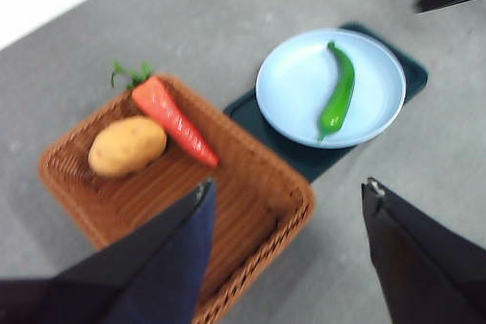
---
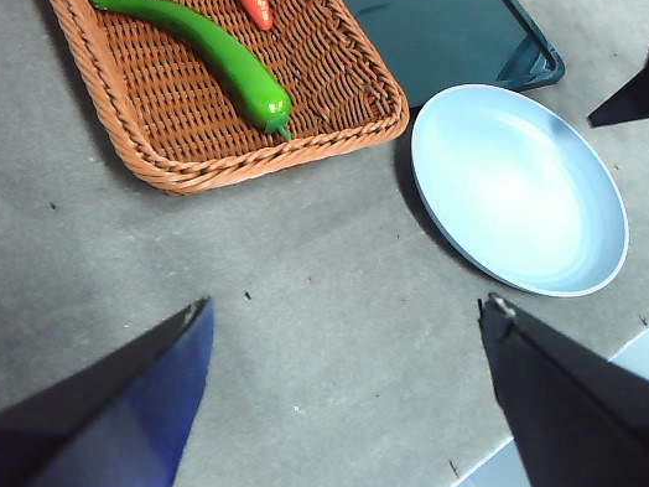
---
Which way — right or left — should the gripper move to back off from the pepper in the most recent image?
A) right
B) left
A) right

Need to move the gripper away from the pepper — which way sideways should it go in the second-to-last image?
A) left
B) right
A) left

